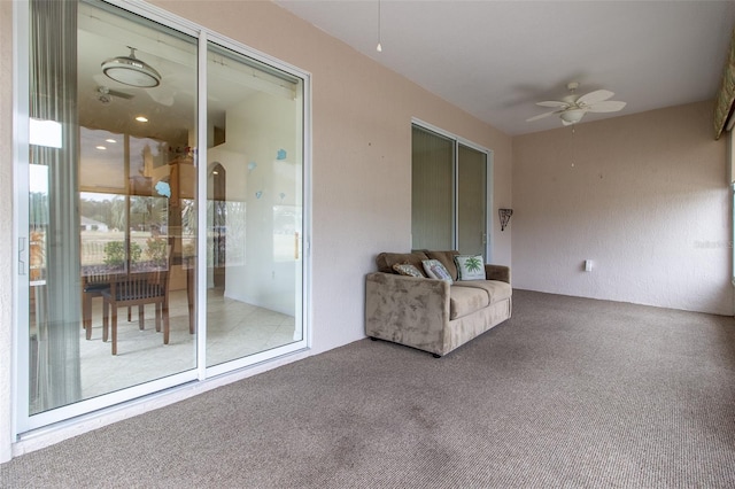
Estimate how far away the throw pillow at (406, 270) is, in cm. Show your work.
Edges: (392, 267), (422, 272)
Actual size ≈ 30.7 cm
Size in pixels = √((422 − 392)² + (272 − 267)²) = 30 px
Focal length ≈ 330 px
Depth = focal length × actual size ÷ size in pixels = 330 × 30.7 ÷ 30 = 337.7 cm
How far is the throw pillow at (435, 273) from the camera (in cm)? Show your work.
Edges: (422, 260), (452, 283)
Actual size ≈ 42.1 cm
Size in pixels = √((452 − 422)² + (283 − 260)²) = 38 px
Depth = focal length × actual size ÷ size in pixels = 330 × 42.1 ÷ 38 = 365.6 cm
